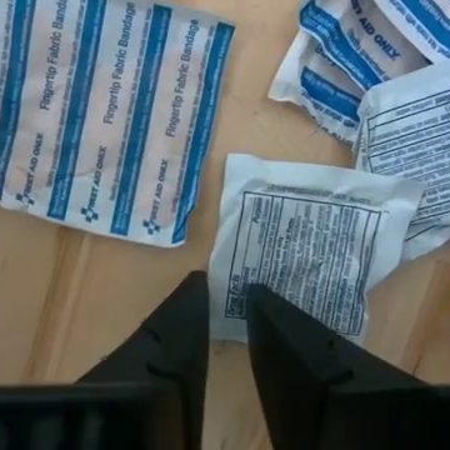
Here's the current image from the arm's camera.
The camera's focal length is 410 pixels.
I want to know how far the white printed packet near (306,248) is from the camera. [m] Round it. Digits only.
0.10
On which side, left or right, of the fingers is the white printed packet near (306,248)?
right
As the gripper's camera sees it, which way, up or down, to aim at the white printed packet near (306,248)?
up
